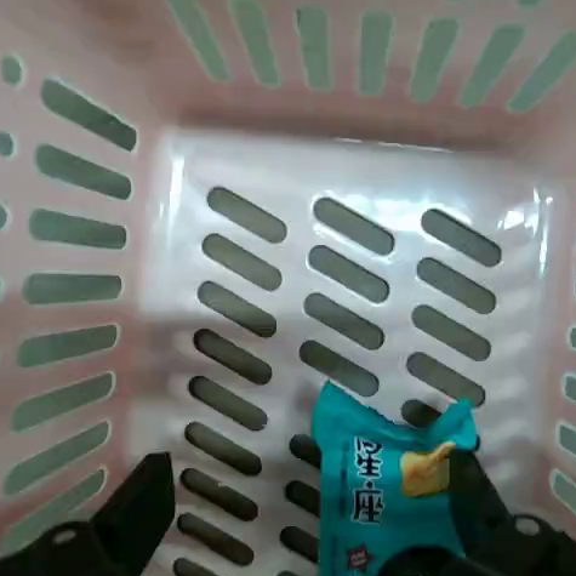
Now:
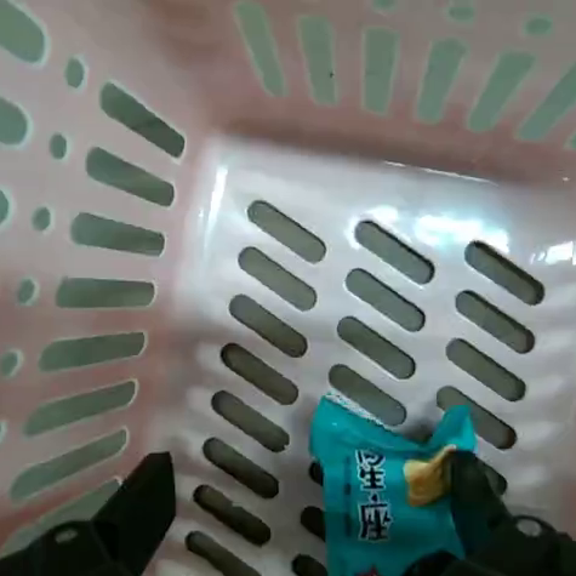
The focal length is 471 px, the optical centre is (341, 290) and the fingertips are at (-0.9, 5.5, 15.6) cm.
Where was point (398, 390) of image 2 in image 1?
[369, 361]
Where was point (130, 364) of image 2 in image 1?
[105, 356]
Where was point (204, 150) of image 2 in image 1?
[157, 142]
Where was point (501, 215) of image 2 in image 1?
[455, 182]
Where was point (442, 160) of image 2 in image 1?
[393, 132]
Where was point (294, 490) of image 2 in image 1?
[276, 466]
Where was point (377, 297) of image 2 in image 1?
[341, 272]
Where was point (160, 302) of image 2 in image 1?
[128, 294]
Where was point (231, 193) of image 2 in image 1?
[189, 182]
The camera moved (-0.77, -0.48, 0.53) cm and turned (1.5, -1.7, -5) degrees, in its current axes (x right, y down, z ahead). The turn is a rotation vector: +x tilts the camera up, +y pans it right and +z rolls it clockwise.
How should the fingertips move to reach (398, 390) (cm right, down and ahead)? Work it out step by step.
Match in image 1: (369, 361)
Lens distortion: small
Without the rotation = (369, 361) rotated by (-1.5, 1.7, 5) degrees = (376, 377)
Parallax in x = 376 − 398 = -22 px
Pixels from centre = 376 − 341 = 35 px
Depth = (focal length × move right − pixels from centre × move ahead) ÷ parallax = (471 × (-0.77) − 35 × 0.53) ÷ (-22) = (-362.67 − 18.55) ÷ (-22) = -381.22 ÷ (-22) = 17.3 cm
Right of the camera = (x − centre x) × depth ÷ focal length = (398 − 341) × 17.3 ÷ 471 = 2.1 cm
Down from the camera = (y − centre y) × depth ÷ focal length = (390 − 290) × 17.3 ÷ 471 = 3.7 cm
Offset = (right, down, depth) − fingertips = (2.1, 3.7, 17.3) − (-0.9, 5.5, 15.6) = (3.0, -1.8, 1.7) cm
Between the fingers? no
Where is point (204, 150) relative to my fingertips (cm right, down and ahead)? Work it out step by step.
Match in image 1: (157, 142)
Lens distortion: small
Without the rotation = (157, 142) rotated by (-1.5, 1.7, 5) degrees = (187, 142)
Parallax in x = 187 − 204 = -17 px
Pixels from centre = 187 − 341 = -154 px
Depth = (focal length × move right − pixels from centre × move ahead) ÷ parallax = (471 × (-0.77) − (-154) × 0.53) ÷ (-17) = (-362.67 − (-81.62)) ÷ (-17) = -281.05 ÷ (-17) = 16.5 cm
Right of the camera = (x − centre x) × depth ÷ focal length = (204 − 341) × 16.5 ÷ 471 = -4.8 cm
Down from the camera = (y − centre y) × depth ÷ focal length = (150 − 290) × 16.5 ÷ 471 = -4.9 cm
Offset = (right, down, depth) − fingertips = (-4.8, -4.9, 16.5) − (-0.9, 5.5, 15.6) = (-3.9, -10.4, 0.9) cm
Between the fingers? no
